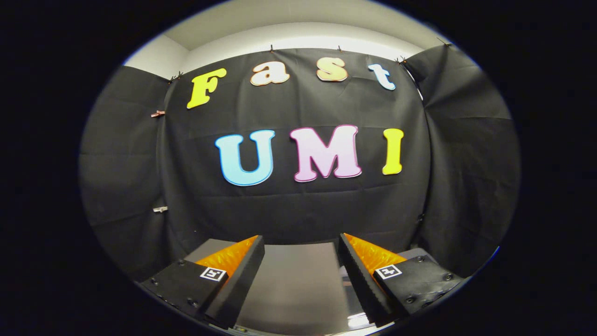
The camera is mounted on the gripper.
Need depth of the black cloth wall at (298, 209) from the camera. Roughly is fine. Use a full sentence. The black cloth wall at (298, 209) appears at a camera distance of 79 cm.
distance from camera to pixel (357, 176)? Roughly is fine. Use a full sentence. Pixel (357, 176) lies at roughly 79 cm from the camera.
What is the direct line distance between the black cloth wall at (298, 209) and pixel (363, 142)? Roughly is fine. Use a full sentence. A straight line from the black cloth wall at (298, 209) to pixel (363, 142) would be 56 cm long.
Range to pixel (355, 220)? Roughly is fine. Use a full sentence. The estimated depth of pixel (355, 220) from the camera is 82 cm.
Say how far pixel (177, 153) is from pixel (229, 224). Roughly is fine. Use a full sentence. In the real scene, pixel (177, 153) and pixel (229, 224) are separated by 61 cm, point to point.
